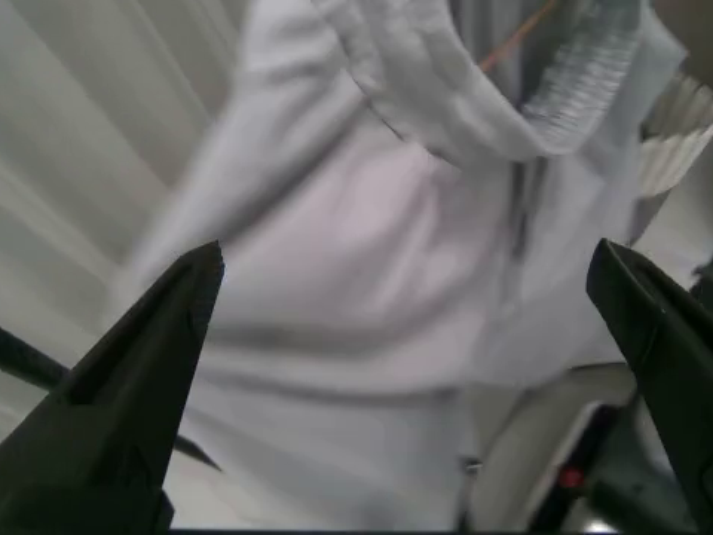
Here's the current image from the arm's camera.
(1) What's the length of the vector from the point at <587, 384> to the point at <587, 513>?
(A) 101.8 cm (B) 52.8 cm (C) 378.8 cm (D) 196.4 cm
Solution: B
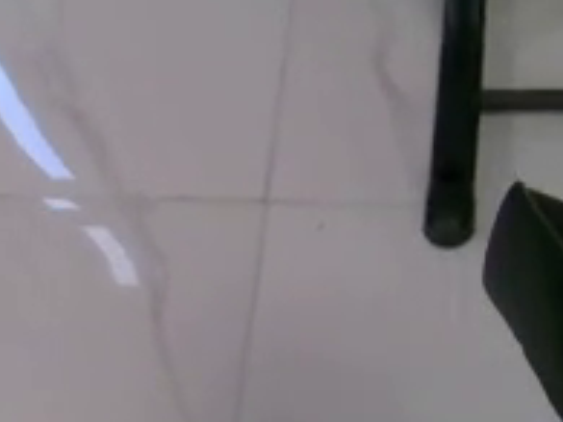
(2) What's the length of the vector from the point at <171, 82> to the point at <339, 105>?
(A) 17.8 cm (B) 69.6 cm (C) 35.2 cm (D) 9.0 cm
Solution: A
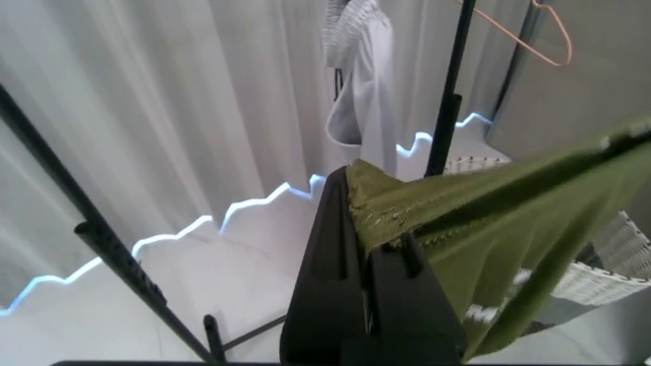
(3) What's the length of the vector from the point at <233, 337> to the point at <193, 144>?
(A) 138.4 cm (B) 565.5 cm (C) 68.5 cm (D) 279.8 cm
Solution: C
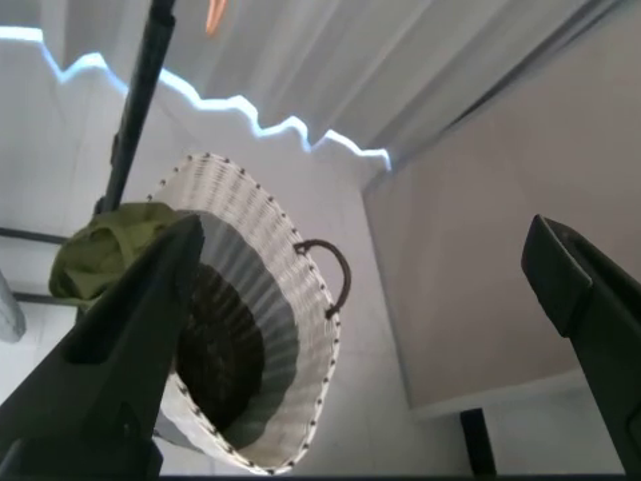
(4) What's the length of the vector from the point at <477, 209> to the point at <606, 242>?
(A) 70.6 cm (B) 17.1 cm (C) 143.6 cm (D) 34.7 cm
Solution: D
